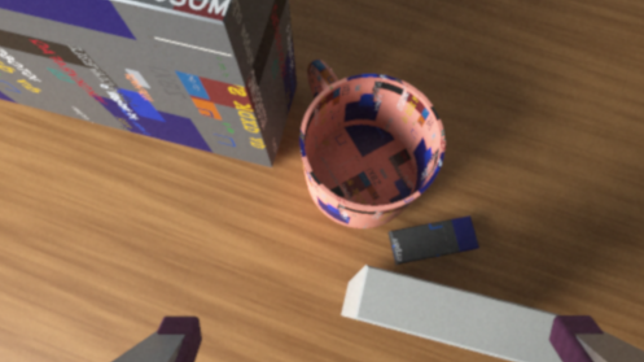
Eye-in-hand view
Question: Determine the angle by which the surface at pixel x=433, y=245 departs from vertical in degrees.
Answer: 90 deg.

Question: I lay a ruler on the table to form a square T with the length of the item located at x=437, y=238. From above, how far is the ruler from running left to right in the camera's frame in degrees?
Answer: 78 deg.

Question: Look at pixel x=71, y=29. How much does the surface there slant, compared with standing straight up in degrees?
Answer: 0 deg.

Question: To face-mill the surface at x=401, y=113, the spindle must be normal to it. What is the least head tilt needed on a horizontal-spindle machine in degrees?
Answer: 2 deg.

